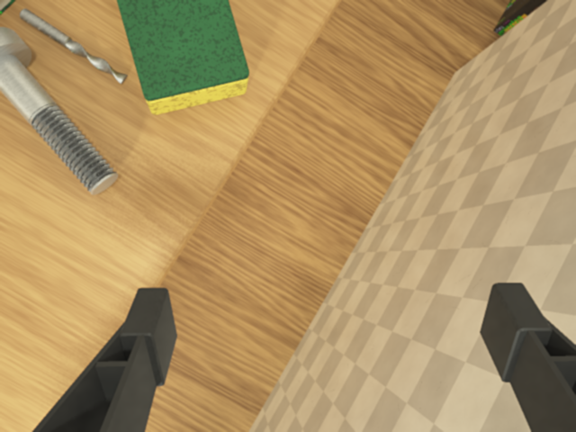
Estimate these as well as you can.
Input: I'd like to know the distance between pixel (205, 206) and the sponge at (184, 51). Report lengths in cm.
Output: 9.6 cm
Input: What depth would a depth sensor at the camera report for the sponge at (184, 51) in cm?
Output: 28.4 cm
Input: Tell me the distance between the bolt at (49, 116) and pixel (18, 189). Report lengths in cm.
Output: 5.4 cm
Input: how far away is pixel (205, 206) from the camera in this shot
Report lengths in cm.
Output: 31.2 cm
Input: Please give distance of pixel (566, 19) from pixel (419, 46). Report lengths in cm.
Output: 43.4 cm
Input: Is the bolt at (49, 116) less than 67 cm away from where the picture was taken?
Output: Yes
Input: how far is pixel (381, 107) from pixel (64, 284) in real life
Report lengths in cm.
Output: 86.4 cm
